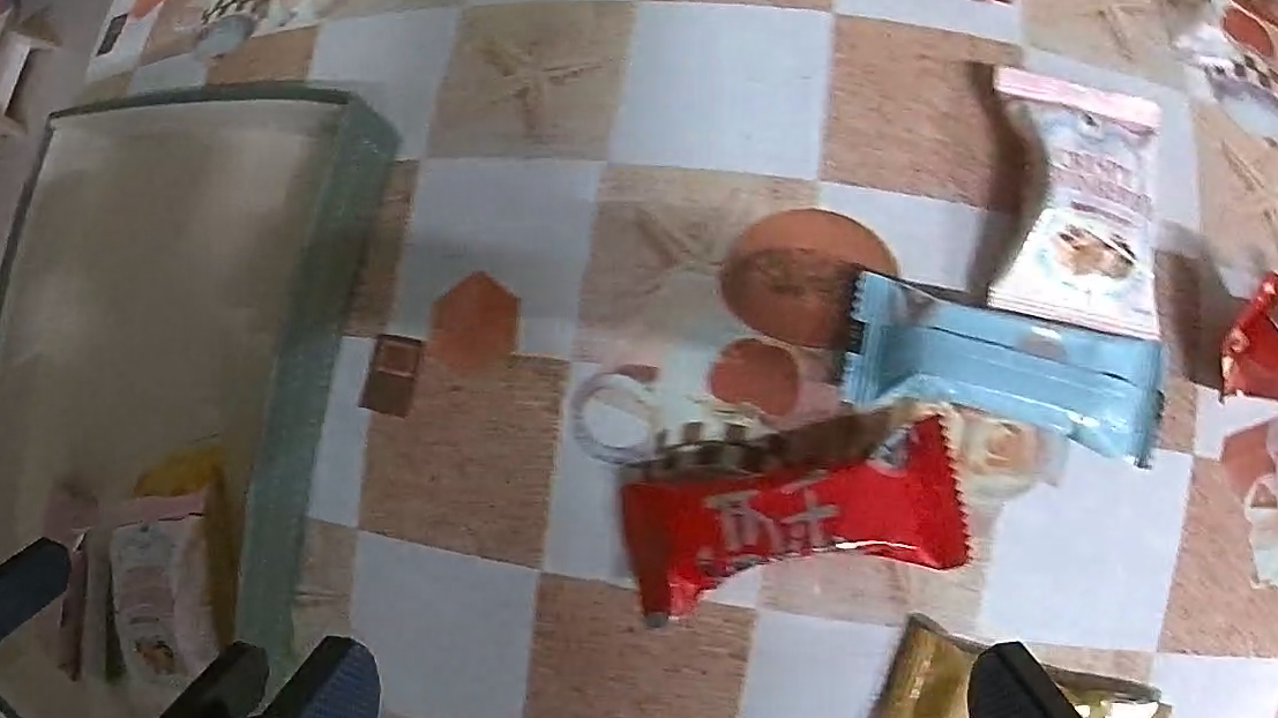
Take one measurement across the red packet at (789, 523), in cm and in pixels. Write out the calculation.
Actual size ~ 9.1 cm
Endpoints: (630, 558), (956, 488)
Size in the image = sqrt((956 - 630)**2 + (558 - 488)**2) = 333 px
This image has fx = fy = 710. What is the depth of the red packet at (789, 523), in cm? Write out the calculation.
Distance = focal length * actual size / size in the image = 710 * 9.1 / 333 = 19.4 cm
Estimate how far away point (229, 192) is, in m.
0.230
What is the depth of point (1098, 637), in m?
0.184
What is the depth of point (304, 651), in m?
0.224
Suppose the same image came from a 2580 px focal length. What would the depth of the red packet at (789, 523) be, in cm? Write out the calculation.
Distance = focal length * actual size / size in the image = 2580 * 9.1 / 333 = 70.5 cm
